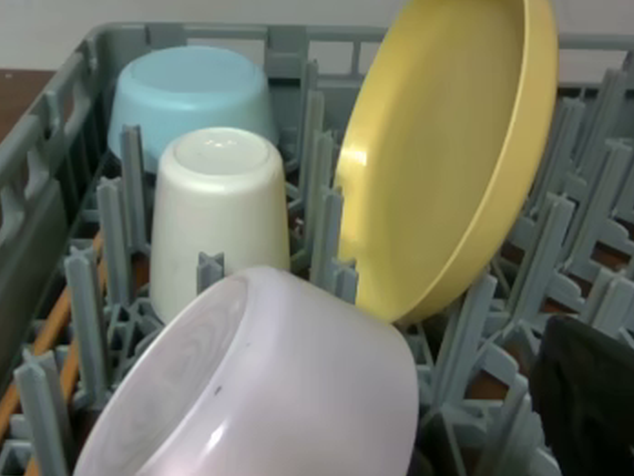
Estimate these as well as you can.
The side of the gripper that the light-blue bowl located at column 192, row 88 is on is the left.
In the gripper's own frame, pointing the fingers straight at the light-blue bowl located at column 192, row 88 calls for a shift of 27 mm to the left and 43 mm down.
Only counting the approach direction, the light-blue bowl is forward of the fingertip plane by 278 mm.
